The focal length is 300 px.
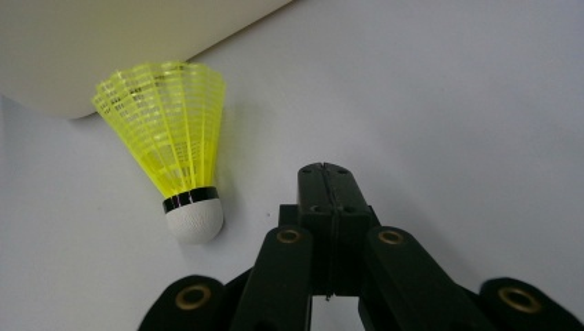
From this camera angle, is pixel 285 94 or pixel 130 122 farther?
pixel 285 94

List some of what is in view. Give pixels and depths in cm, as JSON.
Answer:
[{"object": "bin", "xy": [103, 42], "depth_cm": 16.4}, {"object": "shuttlecock", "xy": [171, 162], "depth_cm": 14.6}]

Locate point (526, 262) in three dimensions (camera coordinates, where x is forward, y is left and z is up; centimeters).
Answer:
(12.4, -9.8, -4.1)

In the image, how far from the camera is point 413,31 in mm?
184

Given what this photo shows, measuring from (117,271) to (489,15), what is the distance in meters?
0.258

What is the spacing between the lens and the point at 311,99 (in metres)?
0.179

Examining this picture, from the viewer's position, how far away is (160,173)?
5.73 inches

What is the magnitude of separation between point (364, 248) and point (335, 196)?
0.71 inches

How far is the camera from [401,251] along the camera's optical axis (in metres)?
0.065

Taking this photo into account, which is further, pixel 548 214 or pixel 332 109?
pixel 332 109

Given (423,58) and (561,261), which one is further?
(423,58)

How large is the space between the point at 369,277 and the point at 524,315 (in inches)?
1.13

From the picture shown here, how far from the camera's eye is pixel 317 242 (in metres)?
0.076

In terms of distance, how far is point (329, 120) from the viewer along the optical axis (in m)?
0.170

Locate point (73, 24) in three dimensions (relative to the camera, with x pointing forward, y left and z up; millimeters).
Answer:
(150, 110, 71)

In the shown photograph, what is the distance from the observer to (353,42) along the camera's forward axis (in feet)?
0.623

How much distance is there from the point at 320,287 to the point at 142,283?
116mm

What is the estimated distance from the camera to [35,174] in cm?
19.9
